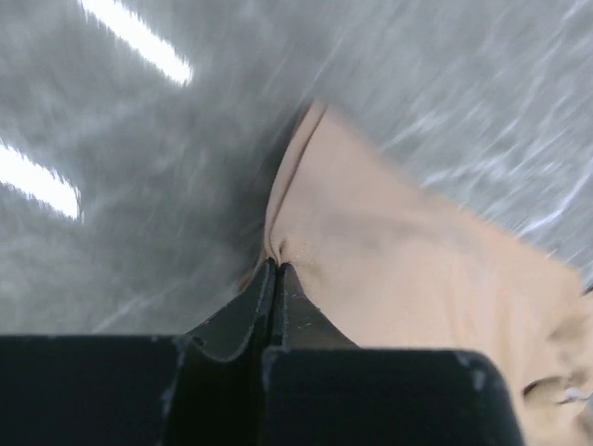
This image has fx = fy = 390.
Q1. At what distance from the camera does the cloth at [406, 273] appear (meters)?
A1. 0.31

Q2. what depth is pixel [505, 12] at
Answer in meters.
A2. 0.29

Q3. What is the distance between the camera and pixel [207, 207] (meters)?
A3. 0.25

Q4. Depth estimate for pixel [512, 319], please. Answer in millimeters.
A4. 389

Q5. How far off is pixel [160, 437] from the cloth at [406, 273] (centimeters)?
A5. 30

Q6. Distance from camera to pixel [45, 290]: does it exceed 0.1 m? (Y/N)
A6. Y

